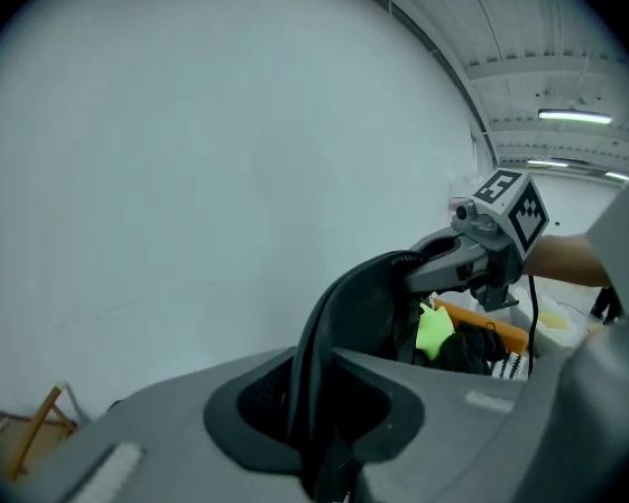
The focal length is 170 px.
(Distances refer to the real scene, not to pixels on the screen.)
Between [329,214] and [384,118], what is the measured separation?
20.09 inches

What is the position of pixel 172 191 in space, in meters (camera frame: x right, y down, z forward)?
(-0.295, -0.133, 0.281)

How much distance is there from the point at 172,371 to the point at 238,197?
0.49m

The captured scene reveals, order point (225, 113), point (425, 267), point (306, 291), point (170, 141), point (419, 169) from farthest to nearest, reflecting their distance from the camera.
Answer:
point (419, 169) → point (306, 291) → point (225, 113) → point (170, 141) → point (425, 267)

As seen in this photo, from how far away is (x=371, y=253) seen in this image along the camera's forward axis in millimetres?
631

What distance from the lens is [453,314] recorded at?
750 millimetres

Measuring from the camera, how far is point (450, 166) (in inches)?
38.98

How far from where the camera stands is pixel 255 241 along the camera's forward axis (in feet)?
1.30

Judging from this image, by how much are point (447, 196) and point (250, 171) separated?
1.25 metres

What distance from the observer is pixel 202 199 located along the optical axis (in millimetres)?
319

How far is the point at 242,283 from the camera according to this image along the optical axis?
392mm

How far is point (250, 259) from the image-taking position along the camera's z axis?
15.59 inches

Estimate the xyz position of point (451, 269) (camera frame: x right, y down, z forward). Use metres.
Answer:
(0.140, 0.016, 0.148)

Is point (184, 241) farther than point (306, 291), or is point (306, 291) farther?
point (306, 291)

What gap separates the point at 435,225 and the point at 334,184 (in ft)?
2.62

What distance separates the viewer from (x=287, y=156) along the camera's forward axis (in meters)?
0.41

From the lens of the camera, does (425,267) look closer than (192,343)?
Yes

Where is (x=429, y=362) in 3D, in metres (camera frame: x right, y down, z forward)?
(0.524, 0.483, 0.587)

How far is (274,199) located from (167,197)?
0.24 m

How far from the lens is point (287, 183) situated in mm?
420

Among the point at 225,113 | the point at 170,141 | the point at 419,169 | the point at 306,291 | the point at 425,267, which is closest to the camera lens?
the point at 425,267

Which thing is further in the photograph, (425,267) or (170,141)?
(170,141)

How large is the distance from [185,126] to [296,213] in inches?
13.41
